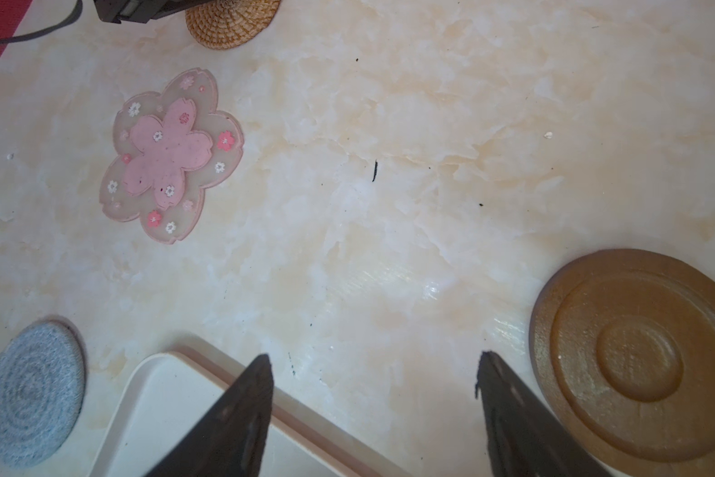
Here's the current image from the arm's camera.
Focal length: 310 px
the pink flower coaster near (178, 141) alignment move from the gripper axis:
Left by 7.2 in, up by 0.3 in
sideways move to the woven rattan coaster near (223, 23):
Left by 5.7 in
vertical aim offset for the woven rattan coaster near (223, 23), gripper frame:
Up by 3.9 in
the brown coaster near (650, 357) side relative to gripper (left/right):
Right
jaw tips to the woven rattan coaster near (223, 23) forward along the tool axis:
10.7 in
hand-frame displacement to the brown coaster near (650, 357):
Right by 6.1 in, down by 2.4 in, forward by 2.1 in
